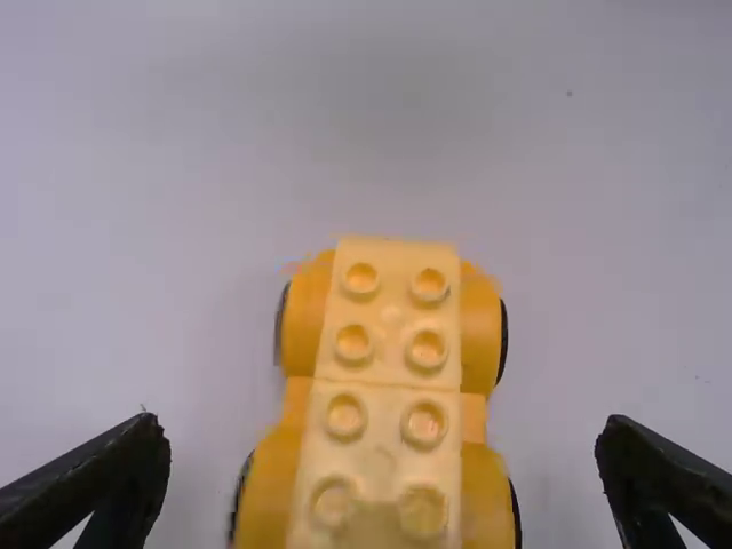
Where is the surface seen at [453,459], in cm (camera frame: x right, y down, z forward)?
(1.5, 3.6, 8.8)

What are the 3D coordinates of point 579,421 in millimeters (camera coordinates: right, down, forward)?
(60, 42, 131)

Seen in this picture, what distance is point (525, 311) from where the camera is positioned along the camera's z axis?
150 mm

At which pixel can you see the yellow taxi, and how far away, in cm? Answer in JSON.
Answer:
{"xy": [389, 344], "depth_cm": 10.0}

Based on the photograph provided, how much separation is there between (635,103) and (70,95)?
0.264m

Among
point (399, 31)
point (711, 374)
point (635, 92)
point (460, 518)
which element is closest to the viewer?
point (460, 518)

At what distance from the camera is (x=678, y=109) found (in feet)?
0.688

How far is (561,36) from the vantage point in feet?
0.789

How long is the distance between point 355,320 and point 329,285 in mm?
13

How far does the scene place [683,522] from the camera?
6.9cm

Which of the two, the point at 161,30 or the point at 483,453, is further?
the point at 161,30

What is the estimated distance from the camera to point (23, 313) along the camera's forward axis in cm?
14.4

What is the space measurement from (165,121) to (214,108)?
2.2 cm

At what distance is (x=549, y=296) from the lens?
15.3cm

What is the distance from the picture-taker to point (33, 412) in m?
0.127

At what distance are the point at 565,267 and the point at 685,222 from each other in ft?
0.189

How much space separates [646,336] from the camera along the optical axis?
14.6cm

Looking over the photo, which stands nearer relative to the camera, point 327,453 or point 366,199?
point 327,453
